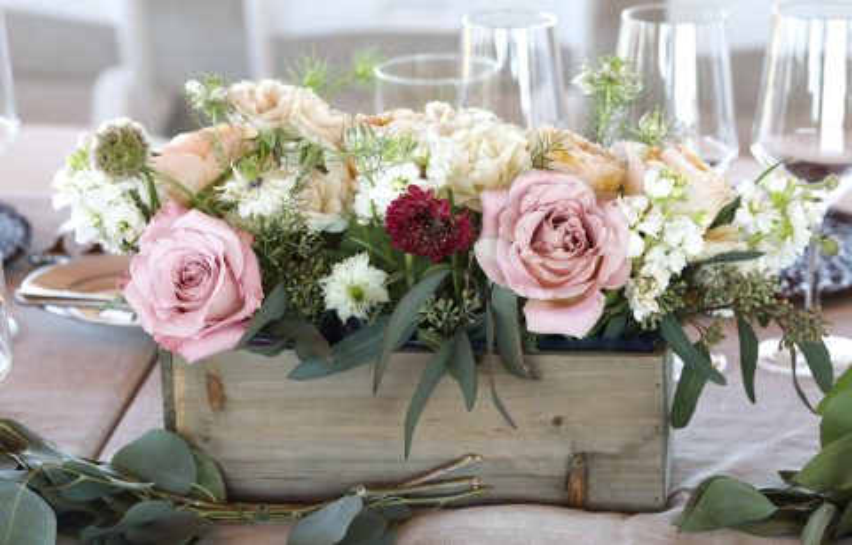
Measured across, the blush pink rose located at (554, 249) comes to 0.09 m.
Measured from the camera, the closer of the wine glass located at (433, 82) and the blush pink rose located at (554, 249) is the blush pink rose.
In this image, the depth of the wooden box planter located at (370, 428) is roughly 1.32 m.
